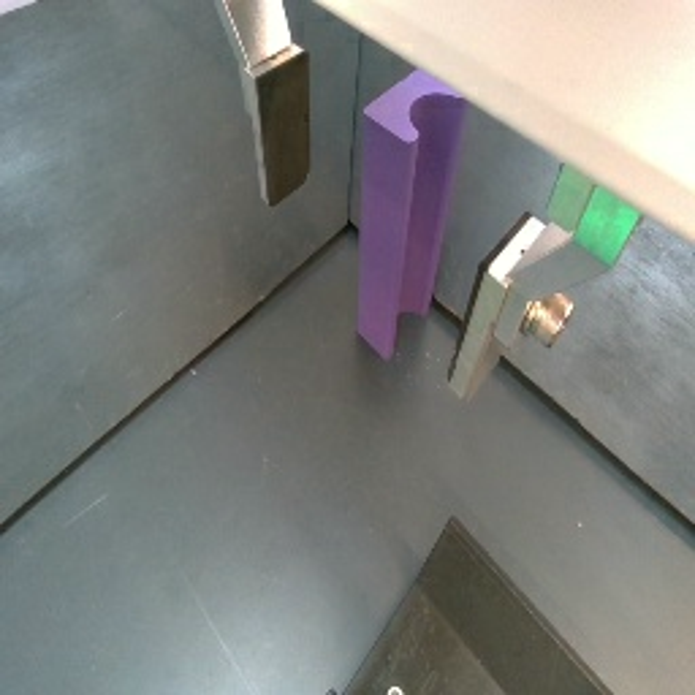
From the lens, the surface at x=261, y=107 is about 13.8 cm away.
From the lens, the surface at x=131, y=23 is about 30.7 cm away.
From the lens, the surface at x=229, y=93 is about 34.6 cm away.
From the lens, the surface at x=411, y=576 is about 27.1 cm away.
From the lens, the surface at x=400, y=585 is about 26.8 cm away.
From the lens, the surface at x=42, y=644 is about 25.4 cm away.
